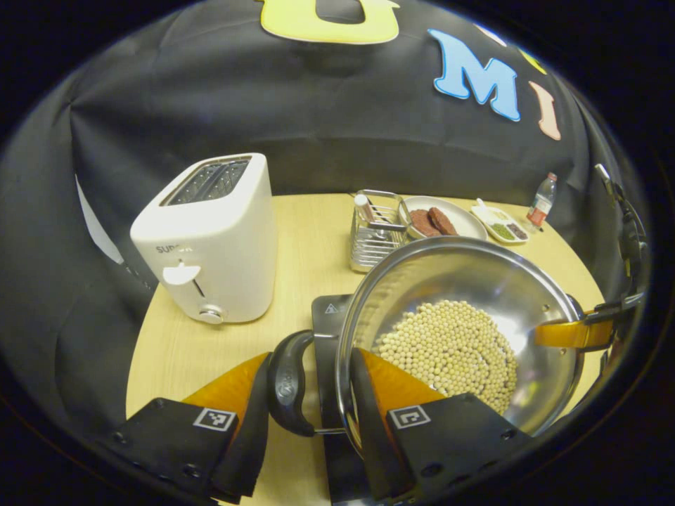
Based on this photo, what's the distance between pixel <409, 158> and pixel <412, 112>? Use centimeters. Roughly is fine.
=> roughly 15 cm
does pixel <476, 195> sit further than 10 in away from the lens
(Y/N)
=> Y
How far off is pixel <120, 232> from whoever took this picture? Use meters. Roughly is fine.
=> Its depth is about 0.47 m.
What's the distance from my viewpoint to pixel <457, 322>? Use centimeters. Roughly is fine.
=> Close to 22 cm.
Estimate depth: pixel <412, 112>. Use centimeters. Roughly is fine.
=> Roughly 43 cm from the viewpoint.
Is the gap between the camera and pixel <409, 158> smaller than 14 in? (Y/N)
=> N
